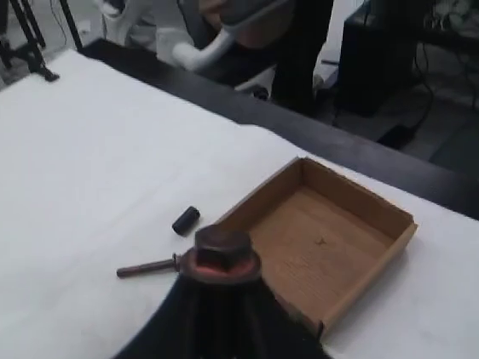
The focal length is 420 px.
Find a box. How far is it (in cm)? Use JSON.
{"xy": [326, 236], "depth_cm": 47.5}
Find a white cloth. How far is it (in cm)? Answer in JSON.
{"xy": [66, 196], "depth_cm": 56.0}
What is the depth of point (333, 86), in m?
1.73
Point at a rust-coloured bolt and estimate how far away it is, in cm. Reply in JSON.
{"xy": [170, 264], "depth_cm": 46.0}
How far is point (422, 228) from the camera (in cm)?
47.6
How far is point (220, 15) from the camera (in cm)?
114.4
